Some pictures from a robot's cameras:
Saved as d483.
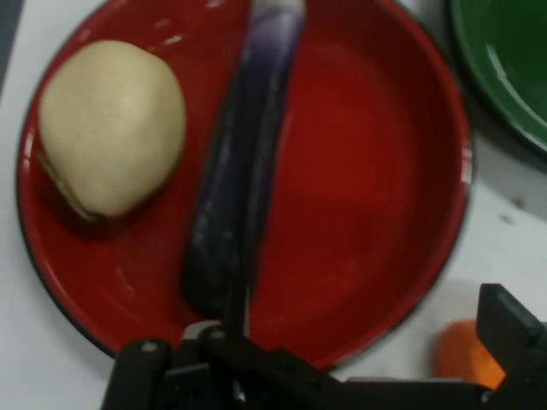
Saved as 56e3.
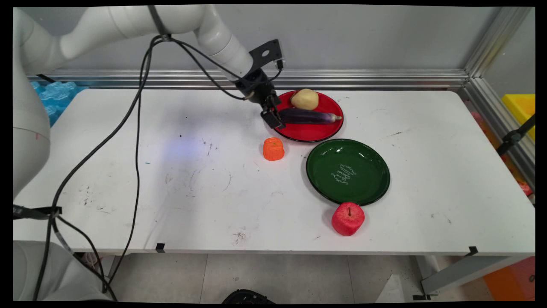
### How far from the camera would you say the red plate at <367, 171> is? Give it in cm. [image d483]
It's 30.0 cm away.

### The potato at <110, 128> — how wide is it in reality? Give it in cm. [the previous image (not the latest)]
Somewhere near 8.5 cm.

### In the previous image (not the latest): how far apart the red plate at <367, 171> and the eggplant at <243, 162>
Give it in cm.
My estimate is 7.7 cm.

